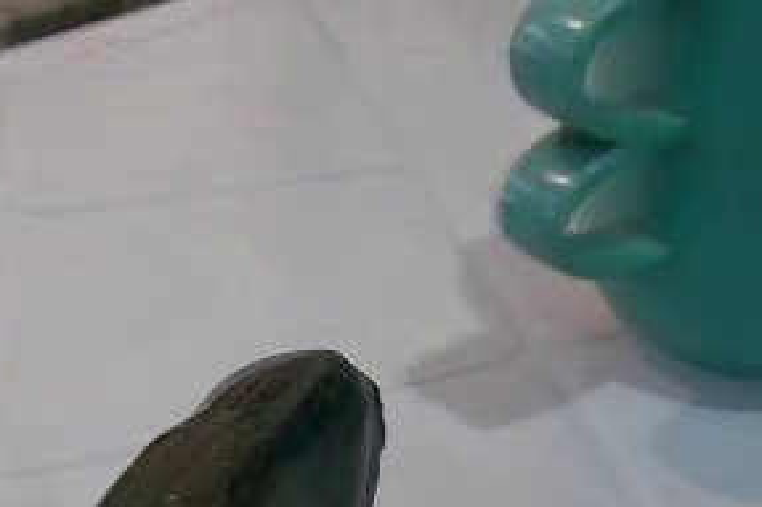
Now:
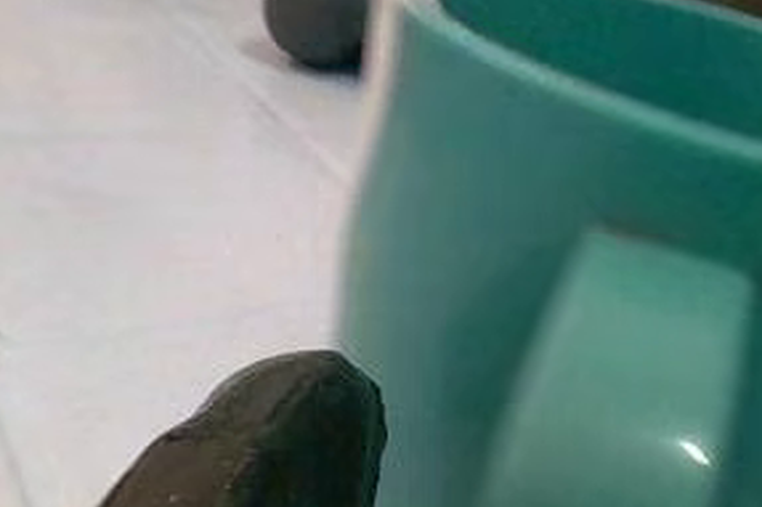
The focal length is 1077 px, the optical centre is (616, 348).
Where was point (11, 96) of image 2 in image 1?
[395, 26]
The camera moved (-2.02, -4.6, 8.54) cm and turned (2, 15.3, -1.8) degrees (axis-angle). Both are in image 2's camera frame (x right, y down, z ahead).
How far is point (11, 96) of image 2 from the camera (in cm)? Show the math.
Same point in image 1: (395, 26)
Lens distortion: small
Without the rotation = (395, 26) rotated by (-2, -15.3, 1.8) degrees = (85, 26)
Disparity in x = 85 - 11 = 74 px
Pixels from centre = 85 - 616 = -531 px
Depth = (focal length * move right - pixels from centre * move ahead) / disparity = (1077 * (-2.02) - (-531) * 8.54) / 74 = (-2175.54 - (-4534.74)) / 74 = 2359.2 / 74 = 31.9 cm
